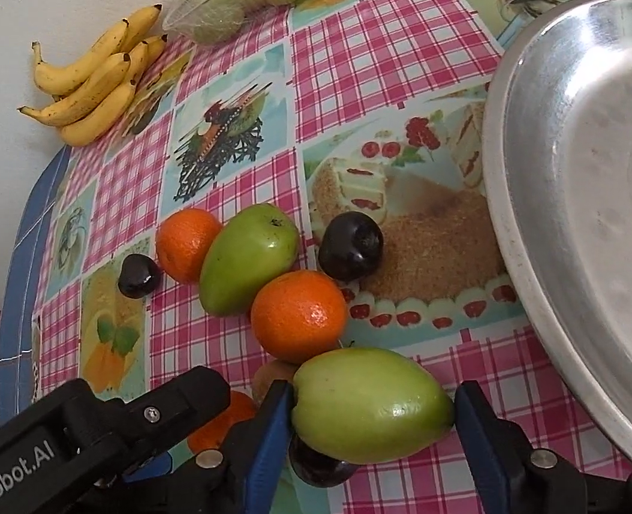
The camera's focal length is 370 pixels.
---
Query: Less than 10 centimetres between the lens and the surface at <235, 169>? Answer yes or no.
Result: No
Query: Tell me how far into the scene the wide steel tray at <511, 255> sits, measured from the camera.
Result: 9.6 centimetres
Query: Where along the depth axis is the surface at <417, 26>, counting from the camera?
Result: 19.6 centimetres
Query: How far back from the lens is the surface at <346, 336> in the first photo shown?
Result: 15.2 centimetres
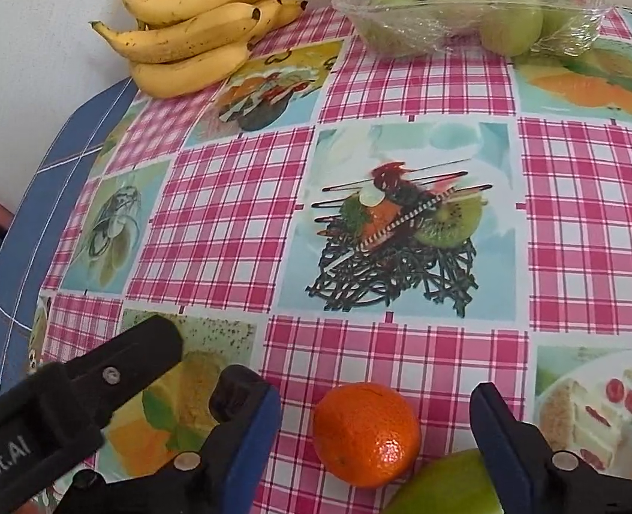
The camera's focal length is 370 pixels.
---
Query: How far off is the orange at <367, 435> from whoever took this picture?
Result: 11.1 centimetres
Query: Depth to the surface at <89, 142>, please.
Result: 42.2 centimetres
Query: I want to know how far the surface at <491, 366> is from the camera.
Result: 13.4 centimetres
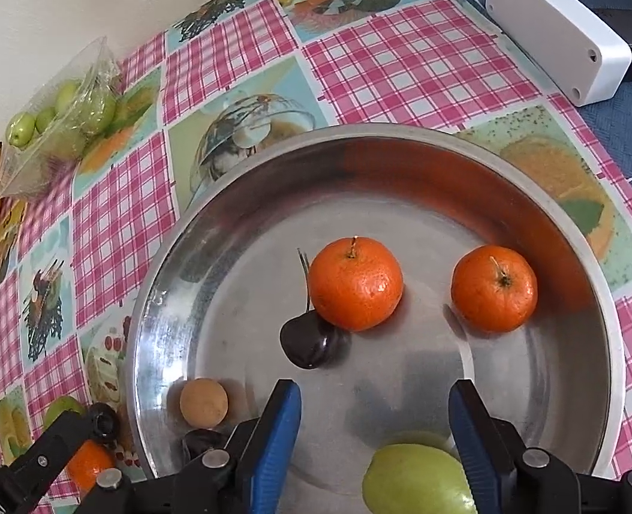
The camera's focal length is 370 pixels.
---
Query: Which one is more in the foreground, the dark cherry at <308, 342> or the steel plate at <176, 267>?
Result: The dark cherry
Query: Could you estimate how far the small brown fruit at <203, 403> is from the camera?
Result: 17.1 centimetres
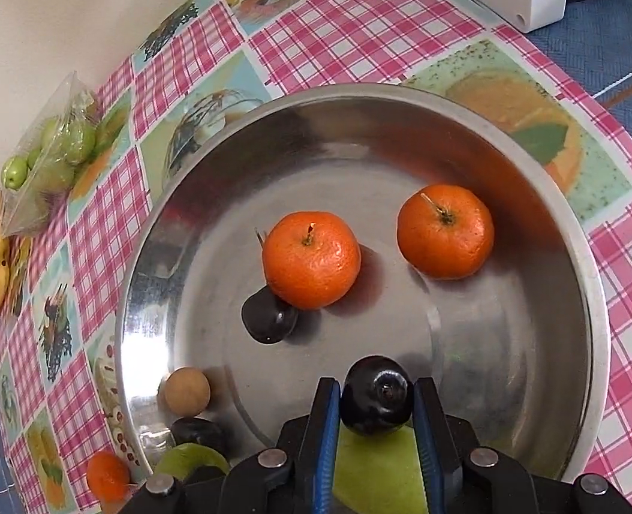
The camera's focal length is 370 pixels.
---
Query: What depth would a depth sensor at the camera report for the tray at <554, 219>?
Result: 10.4 centimetres
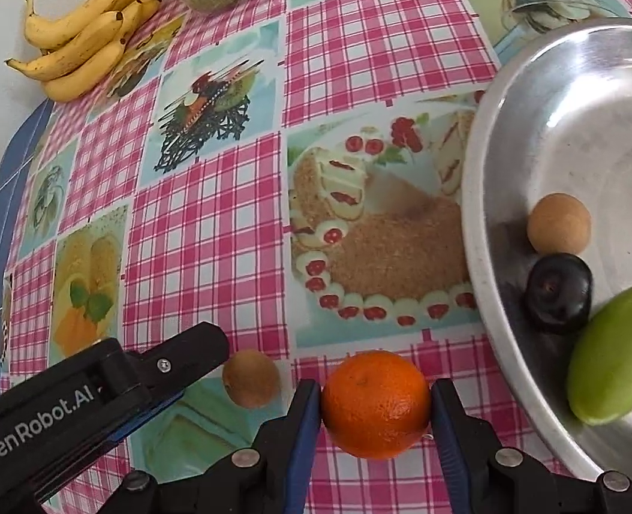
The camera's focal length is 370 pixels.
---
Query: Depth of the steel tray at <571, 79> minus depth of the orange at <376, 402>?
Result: 2.8 centimetres
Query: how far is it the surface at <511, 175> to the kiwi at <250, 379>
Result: 13.5 centimetres
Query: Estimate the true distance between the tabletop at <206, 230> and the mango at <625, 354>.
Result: 20.6 centimetres
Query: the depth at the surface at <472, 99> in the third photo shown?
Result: 19.4 centimetres
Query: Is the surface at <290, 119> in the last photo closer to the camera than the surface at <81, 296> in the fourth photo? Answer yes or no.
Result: Yes
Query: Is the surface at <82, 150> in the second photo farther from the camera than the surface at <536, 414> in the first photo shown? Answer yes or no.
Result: Yes
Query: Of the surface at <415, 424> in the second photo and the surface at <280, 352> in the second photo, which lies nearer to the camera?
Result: The surface at <415, 424> in the second photo
